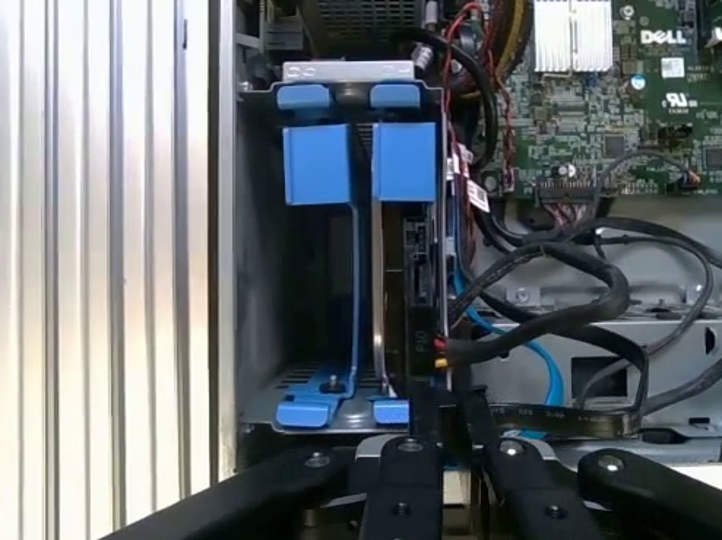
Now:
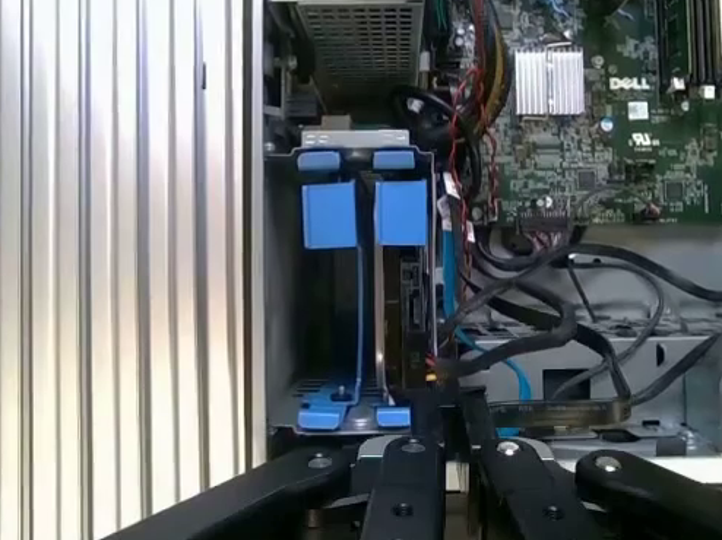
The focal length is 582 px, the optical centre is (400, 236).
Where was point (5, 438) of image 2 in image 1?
out of view
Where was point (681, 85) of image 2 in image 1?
out of view
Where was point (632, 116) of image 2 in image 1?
[666, 73]
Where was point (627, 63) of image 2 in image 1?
[661, 14]
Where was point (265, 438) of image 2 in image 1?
[234, 435]
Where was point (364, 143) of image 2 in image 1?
[360, 77]
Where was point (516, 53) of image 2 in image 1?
[536, 1]
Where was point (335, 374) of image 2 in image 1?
[328, 364]
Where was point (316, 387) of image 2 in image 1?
[304, 378]
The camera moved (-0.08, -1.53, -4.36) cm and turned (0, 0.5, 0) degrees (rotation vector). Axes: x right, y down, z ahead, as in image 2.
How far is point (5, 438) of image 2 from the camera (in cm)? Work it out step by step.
Match in image 1: out of view, so can't triangulate
Depth by eye: about 38.0 cm
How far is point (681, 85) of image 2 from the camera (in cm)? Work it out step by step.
Match in image 1: out of view, so can't triangulate
Depth by eye: about 36.0 cm
